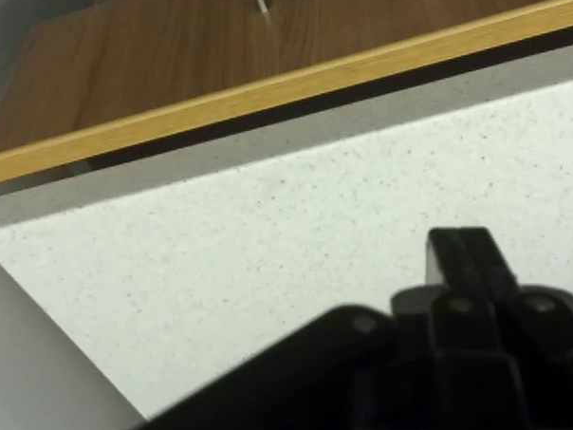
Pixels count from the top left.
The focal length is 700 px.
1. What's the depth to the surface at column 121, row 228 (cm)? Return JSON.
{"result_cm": 40.6}
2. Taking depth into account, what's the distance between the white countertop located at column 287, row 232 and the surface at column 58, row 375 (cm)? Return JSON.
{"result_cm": 26.2}
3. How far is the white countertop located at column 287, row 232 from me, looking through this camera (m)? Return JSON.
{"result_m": 0.407}
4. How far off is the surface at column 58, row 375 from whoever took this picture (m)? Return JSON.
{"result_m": 0.561}
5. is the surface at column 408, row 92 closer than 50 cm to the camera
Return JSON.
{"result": true}
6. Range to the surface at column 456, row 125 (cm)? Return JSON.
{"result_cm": 35.3}
